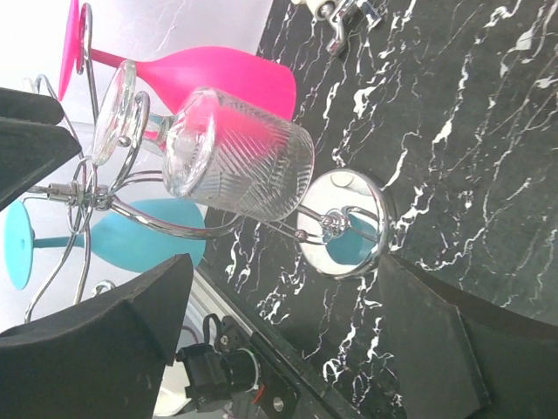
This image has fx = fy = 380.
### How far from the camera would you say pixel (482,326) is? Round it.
7cm

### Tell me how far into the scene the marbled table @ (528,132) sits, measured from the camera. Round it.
35cm

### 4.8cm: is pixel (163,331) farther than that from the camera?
yes

